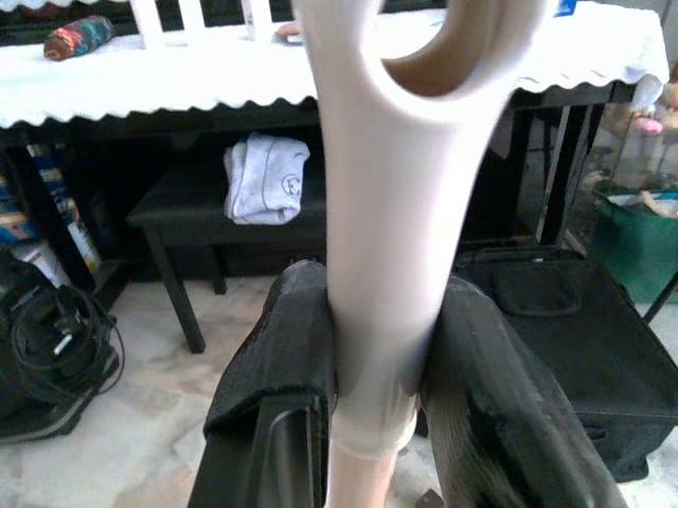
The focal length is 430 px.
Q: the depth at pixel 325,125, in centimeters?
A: approx. 6.1 centimeters
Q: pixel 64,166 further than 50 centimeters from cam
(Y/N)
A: Y
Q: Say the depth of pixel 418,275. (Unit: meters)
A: approx. 0.066 meters
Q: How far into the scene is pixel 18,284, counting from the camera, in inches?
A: approx. 33.5 inches
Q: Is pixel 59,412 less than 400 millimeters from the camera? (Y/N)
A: N
